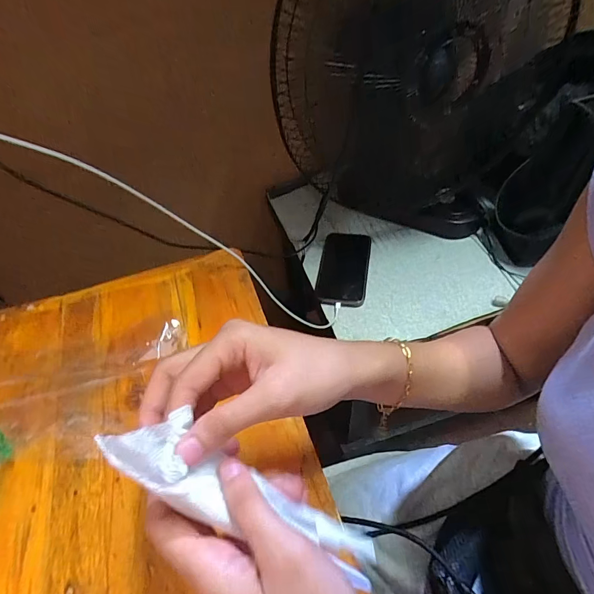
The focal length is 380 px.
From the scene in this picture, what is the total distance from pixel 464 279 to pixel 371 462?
0.31 meters

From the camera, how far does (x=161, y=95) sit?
0.57 meters

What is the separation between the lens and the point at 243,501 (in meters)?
0.17

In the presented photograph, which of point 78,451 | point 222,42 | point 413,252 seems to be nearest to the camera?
point 78,451

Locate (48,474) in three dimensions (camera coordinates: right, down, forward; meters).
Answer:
(-0.211, 0.151, 0.313)

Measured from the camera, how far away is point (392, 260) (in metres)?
0.64

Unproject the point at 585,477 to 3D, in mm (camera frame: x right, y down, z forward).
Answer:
(163, 102, 212)

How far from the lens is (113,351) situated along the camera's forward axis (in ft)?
1.25

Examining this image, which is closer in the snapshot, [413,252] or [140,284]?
[140,284]

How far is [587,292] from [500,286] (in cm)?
33.9

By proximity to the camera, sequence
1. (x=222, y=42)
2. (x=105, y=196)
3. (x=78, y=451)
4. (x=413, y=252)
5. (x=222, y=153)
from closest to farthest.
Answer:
(x=78, y=451) → (x=105, y=196) → (x=222, y=42) → (x=413, y=252) → (x=222, y=153)

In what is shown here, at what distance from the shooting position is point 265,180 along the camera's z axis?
0.82 m

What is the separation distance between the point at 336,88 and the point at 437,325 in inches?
13.34

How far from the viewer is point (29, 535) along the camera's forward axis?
28.5cm

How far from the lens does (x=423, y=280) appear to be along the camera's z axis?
60.4 centimetres

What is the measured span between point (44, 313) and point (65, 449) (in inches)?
7.00

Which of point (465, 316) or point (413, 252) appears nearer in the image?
point (465, 316)

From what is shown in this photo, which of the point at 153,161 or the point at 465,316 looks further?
the point at 153,161

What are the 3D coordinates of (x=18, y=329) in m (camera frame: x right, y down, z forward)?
(-0.307, 0.036, 0.413)

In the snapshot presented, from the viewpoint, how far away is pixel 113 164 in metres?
0.77

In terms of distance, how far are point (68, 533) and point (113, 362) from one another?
0.483 ft

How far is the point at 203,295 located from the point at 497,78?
54.4cm

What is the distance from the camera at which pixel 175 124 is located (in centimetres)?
63.9
